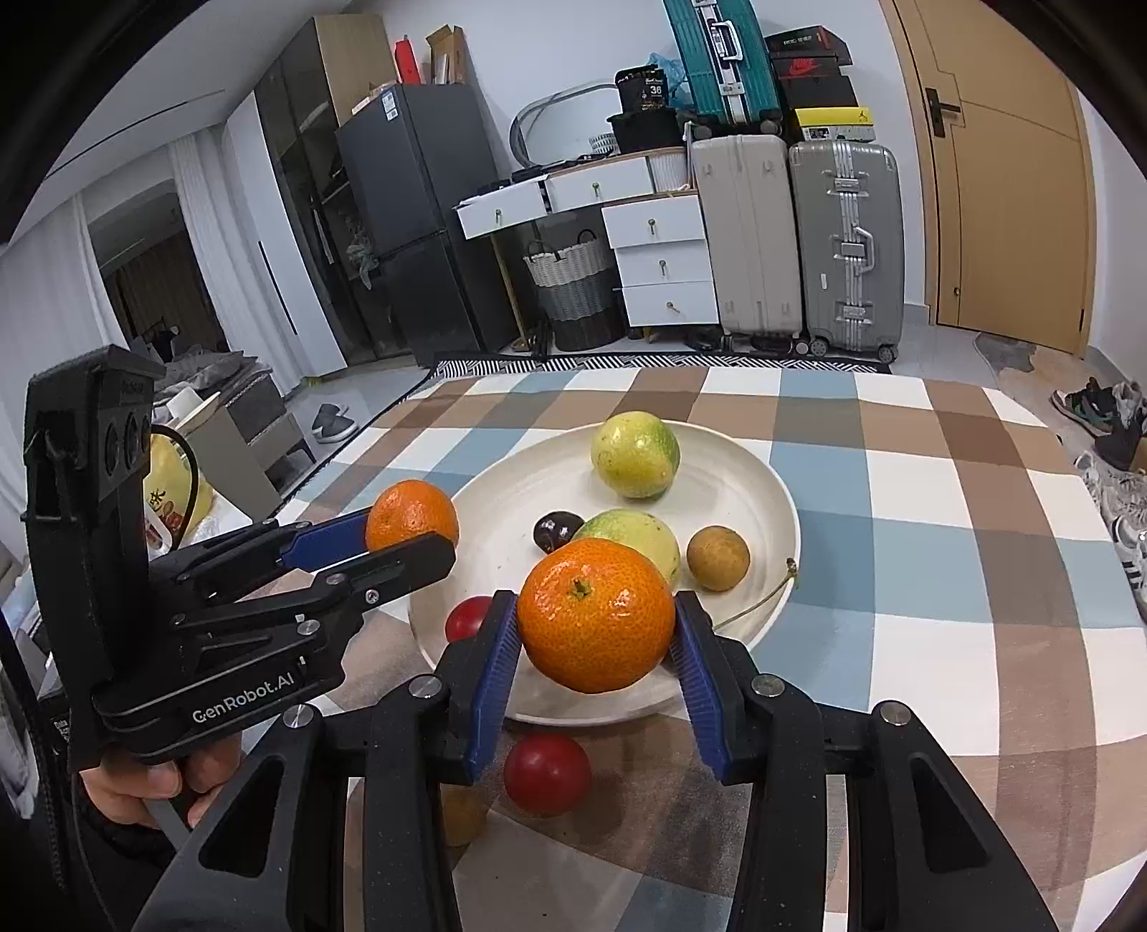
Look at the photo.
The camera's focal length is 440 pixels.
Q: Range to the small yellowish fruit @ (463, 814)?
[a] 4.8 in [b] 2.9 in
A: a
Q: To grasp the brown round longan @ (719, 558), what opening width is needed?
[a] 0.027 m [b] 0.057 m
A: a
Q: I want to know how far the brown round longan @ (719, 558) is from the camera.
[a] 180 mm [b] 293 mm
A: a
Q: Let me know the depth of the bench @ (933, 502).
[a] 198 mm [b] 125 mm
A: a
